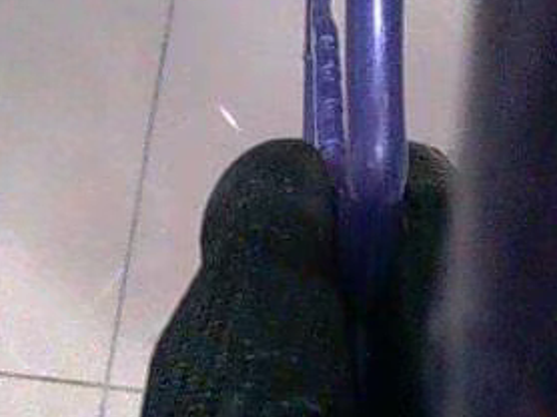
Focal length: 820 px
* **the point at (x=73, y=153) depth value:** 84.3cm
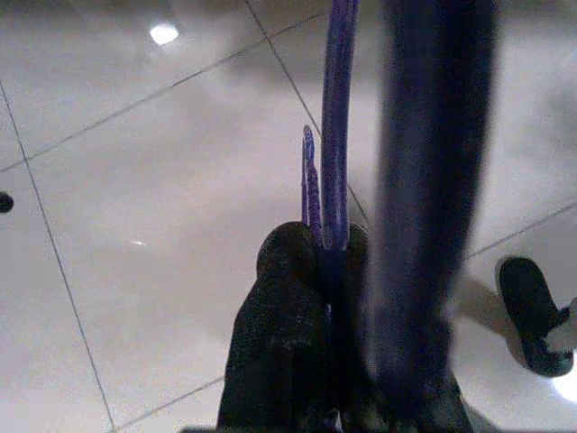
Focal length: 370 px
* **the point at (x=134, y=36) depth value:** 82.0cm
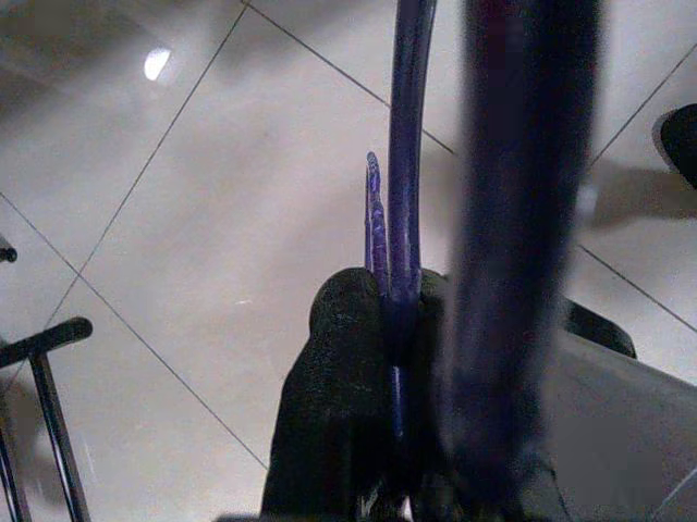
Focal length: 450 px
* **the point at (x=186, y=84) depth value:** 75.5cm
